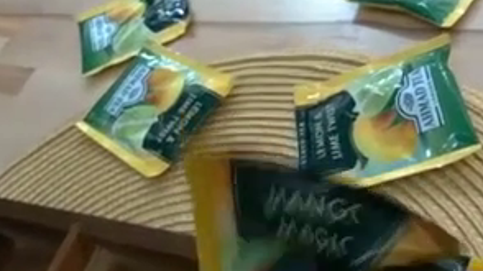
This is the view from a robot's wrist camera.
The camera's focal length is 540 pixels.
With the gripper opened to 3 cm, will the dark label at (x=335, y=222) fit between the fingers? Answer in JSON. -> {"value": true}
